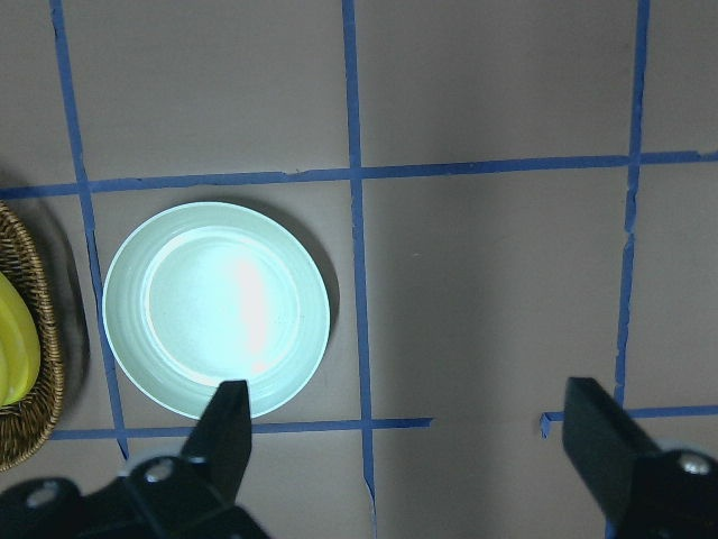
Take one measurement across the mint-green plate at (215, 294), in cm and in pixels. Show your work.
Real span: about 19.6 cm
Opposite edges: (102, 311), (328, 307)
Span in pixels = sqrt((328 - 102)^2 + (311 - 307)^2) = 226 px
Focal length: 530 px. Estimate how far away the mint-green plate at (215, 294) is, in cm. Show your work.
Distance from the camera = focal length * real span / span in pixels = 530 * 19.6 / 226 = 46.0 cm
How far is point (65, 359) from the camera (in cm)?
49.2
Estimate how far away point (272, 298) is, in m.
0.47
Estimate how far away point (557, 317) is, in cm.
47.9
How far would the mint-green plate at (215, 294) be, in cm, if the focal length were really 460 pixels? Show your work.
Distance from the camera = focal length * real span / span in pixels = 460 * 19.6 / 226 = 39.9 cm
